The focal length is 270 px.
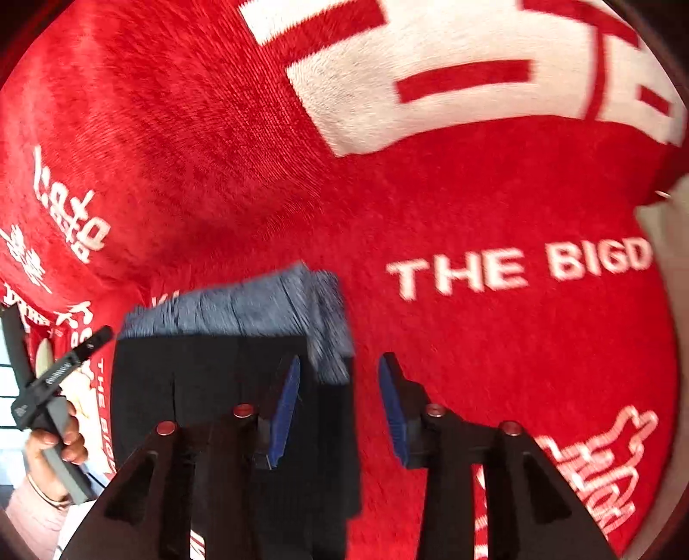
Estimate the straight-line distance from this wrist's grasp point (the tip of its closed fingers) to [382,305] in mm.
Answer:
57

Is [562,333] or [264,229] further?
[264,229]

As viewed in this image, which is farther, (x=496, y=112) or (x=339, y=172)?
(x=339, y=172)

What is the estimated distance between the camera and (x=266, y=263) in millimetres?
217

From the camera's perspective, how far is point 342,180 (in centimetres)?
14.9

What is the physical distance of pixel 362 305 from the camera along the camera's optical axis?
0.574ft

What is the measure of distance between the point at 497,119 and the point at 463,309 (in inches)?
4.41

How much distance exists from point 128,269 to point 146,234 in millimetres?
114

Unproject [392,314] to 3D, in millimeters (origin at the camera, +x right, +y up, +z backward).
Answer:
(35, -13, -166)

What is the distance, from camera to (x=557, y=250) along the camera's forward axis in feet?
0.421

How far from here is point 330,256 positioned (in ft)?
0.628

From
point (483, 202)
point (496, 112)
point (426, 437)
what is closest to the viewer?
point (426, 437)

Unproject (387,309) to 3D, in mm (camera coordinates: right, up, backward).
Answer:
(31, -10, -168)

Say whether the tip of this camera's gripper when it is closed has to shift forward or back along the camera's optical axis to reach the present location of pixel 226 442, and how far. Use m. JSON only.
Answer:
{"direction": "back", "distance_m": 0.067}

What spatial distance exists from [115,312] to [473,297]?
1.749ft

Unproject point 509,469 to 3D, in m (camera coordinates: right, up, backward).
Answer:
(0.047, -0.048, -0.049)

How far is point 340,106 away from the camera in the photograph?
9.6 cm

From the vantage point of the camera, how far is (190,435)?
0.222 feet

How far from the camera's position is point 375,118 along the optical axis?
0.103 meters

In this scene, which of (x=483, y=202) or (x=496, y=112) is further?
(x=483, y=202)

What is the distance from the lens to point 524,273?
0.136 meters

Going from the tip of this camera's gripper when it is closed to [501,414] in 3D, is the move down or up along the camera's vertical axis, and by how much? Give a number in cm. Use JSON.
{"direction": "down", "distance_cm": 3.6}

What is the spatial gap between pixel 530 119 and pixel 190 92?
0.165m

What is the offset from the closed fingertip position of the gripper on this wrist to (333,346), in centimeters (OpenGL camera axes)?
(-0.4, 0.4, -3.5)

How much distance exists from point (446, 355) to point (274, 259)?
0.150 metres

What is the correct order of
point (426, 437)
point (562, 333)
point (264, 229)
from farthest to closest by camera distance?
1. point (264, 229)
2. point (562, 333)
3. point (426, 437)

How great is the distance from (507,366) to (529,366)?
0.61 inches
